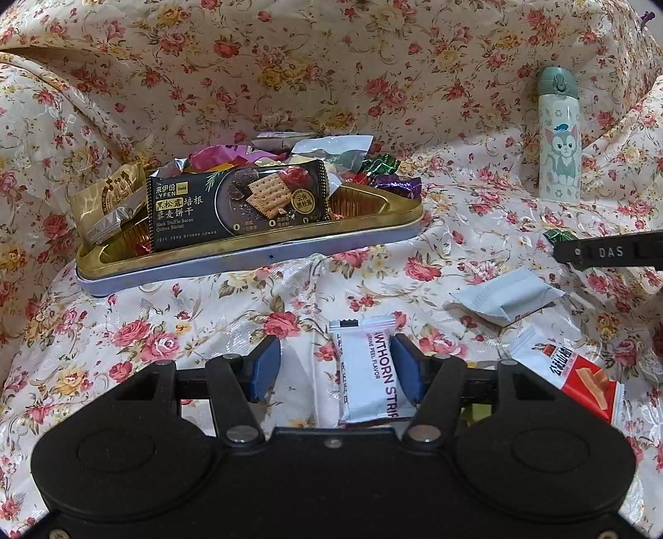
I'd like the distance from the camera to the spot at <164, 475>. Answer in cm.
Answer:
4.2 cm.
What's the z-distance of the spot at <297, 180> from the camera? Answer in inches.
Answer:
Around 8.6 in.
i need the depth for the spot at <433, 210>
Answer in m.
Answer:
0.275 m, roughly.
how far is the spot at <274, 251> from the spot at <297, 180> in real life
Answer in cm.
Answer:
Around 5.6 cm.
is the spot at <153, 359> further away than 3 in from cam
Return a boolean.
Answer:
true
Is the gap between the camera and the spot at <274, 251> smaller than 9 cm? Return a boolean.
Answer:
false
